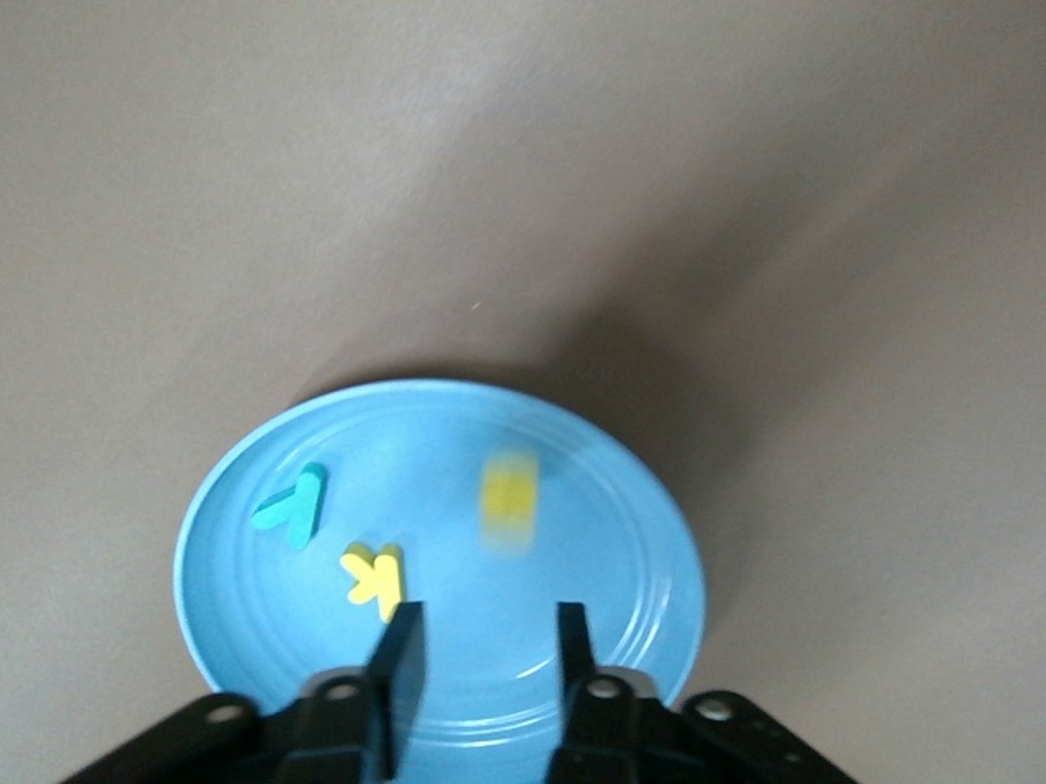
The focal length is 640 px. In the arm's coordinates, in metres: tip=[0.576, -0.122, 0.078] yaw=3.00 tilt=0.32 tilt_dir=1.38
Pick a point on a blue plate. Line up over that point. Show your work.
Blue plate: pixel (478, 498)
Where the gripper would land: (502, 484)
Error right in the picture ≈ -0.009 m
Error up in the picture ≈ -0.006 m
Picture right, in the arm's axes = (cos(yaw), sin(yaw)) = (cos(3.00), sin(3.00)) = (-0.990, 0.141)
Picture up, in the arm's axes = (-sin(yaw), cos(yaw)) = (-0.141, -0.990)
Move = error right × picture right + error up × picture up = -0.009 × (-0.990, 0.141) + (-0.006) × (-0.141, -0.990) = (0.010, 0.005) m
Target = tip + move = (0.576, -0.122) + (0.010, 0.005) = (0.586, -0.117) m
Length of the move = √(0.010² + 0.005²) = 0.011 m
Already lined up (within 0.02 m)? 0.011 < 0.02, so yes
